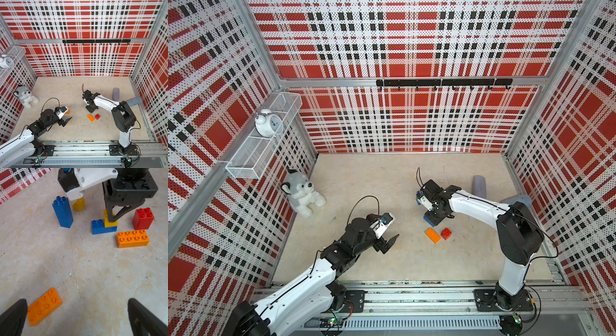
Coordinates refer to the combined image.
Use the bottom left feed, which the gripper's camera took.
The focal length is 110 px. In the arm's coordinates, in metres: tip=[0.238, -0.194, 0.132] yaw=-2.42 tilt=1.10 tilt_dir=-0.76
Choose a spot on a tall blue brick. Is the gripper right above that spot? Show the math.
Tall blue brick: pixel (62, 213)
Where the gripper would land: (88, 314)
Gap right in the image ≈ -0.048 m
Gap up in the image ≈ 0.210 m
Image right, in the arm's axes = (cos(yaw), sin(yaw)) = (cos(-2.42), sin(-2.42)) = (-0.751, -0.661)
Image up, in the arm's axes = (-sin(yaw), cos(yaw)) = (0.661, -0.751)
Move = gap right × image right + gap up × image up = -0.048 × (-0.751, -0.661) + 0.210 × (0.661, -0.751) = (0.175, -0.126) m
Goal = tip + move = (0.238, -0.194) + (0.175, -0.126) = (0.413, -0.320) m
Length of the move = √(0.175² + (-0.126)²) = 0.216 m
Lined up (within 0.02 m)? 0.216 ≥ 0.02, so no
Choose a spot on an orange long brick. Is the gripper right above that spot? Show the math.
Orange long brick: pixel (133, 238)
Where the gripper would land: (88, 314)
Gap right in the image ≈ 0.113 m
Gap up in the image ≈ 0.134 m
Image right, in the arm's axes = (cos(yaw), sin(yaw)) = (cos(-2.42), sin(-2.42)) = (-0.751, -0.661)
Image up, in the arm's axes = (-sin(yaw), cos(yaw)) = (0.661, -0.751)
Move = gap right × image right + gap up × image up = 0.113 × (-0.751, -0.661) + 0.134 × (0.661, -0.751) = (0.004, -0.175) m
Goal = tip + move = (0.238, -0.194) + (0.004, -0.175) = (0.242, -0.369) m
Length of the move = √(0.004² + (-0.175)²) = 0.175 m
Lined up (within 0.02 m)? 0.175 ≥ 0.02, so no
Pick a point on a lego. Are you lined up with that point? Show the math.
Lego: pixel (98, 228)
Where the gripper would land: (88, 314)
Gap right in the image ≈ 0.040 m
Gap up in the image ≈ 0.175 m
Image right, in the arm's axes = (cos(yaw), sin(yaw)) = (cos(-2.42), sin(-2.42)) = (-0.751, -0.661)
Image up, in the arm's axes = (-sin(yaw), cos(yaw)) = (0.661, -0.751)
Move = gap right × image right + gap up × image up = 0.040 × (-0.751, -0.661) + 0.175 × (0.661, -0.751) = (0.086, -0.158) m
Goal = tip + move = (0.238, -0.194) + (0.086, -0.158) = (0.324, -0.352) m
Length of the move = √(0.086² + (-0.158)²) = 0.180 m
Lined up (within 0.02 m)? 0.180 ≥ 0.02, so no
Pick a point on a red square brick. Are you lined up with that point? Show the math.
Red square brick: pixel (143, 218)
Where the gripper would land: (88, 314)
Gap right in the image ≈ 0.142 m
Gap up in the image ≈ 0.172 m
Image right, in the arm's axes = (cos(yaw), sin(yaw)) = (cos(-2.42), sin(-2.42)) = (-0.751, -0.661)
Image up, in the arm's axes = (-sin(yaw), cos(yaw)) = (0.661, -0.751)
Move = gap right × image right + gap up × image up = 0.142 × (-0.751, -0.661) + 0.172 × (0.661, -0.751) = (0.007, -0.223) m
Goal = tip + move = (0.238, -0.194) + (0.007, -0.223) = (0.245, -0.417) m
Length of the move = √(0.007² + (-0.223)²) = 0.223 m
Lined up (within 0.02 m)? 0.223 ≥ 0.02, so no
